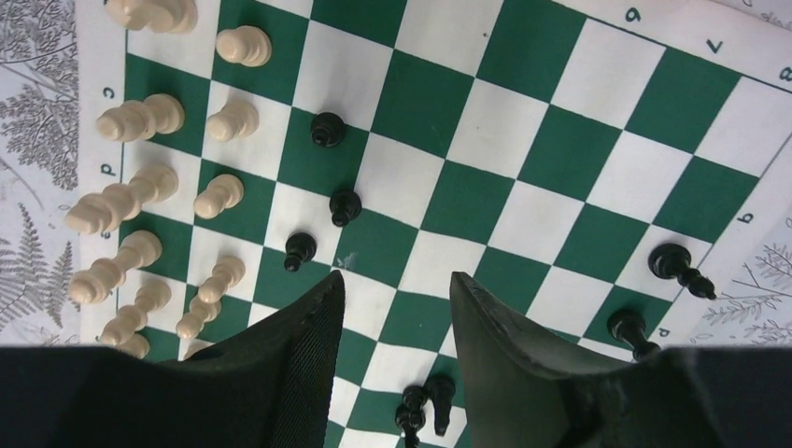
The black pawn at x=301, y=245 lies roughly 72 mm from the fingertips.
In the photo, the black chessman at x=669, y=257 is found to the right of the gripper.
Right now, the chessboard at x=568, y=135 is 105 mm from the gripper tips.
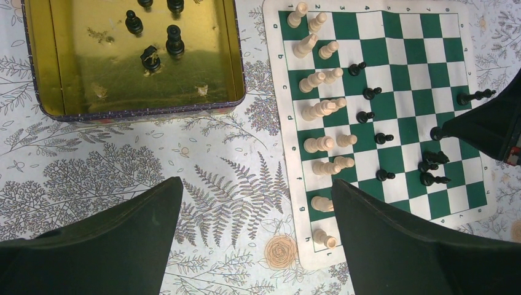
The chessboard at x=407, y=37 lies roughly 355 mm from the fingertips.
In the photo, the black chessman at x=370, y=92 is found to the right of the gripper.
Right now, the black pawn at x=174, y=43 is 187 mm from the gripper tips.
